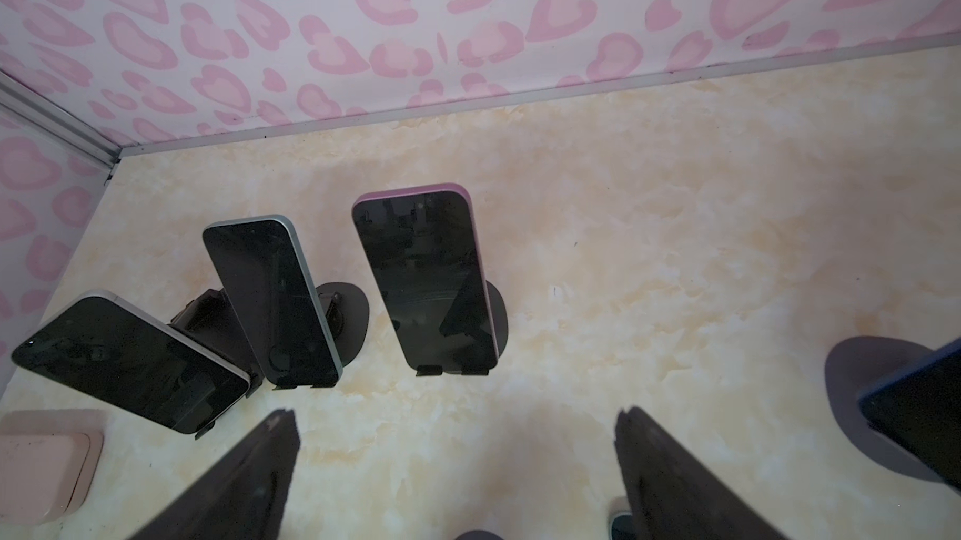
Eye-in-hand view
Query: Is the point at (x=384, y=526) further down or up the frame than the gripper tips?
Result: down
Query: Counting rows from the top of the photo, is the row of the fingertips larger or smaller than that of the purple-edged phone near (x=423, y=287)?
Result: larger
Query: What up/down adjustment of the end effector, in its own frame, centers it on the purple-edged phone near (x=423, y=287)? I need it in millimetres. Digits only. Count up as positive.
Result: -48
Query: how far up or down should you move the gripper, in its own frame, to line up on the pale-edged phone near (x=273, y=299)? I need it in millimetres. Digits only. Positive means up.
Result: -83
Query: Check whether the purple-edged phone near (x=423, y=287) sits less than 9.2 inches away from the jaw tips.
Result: yep
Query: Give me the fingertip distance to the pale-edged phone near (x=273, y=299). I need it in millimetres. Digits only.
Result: 228
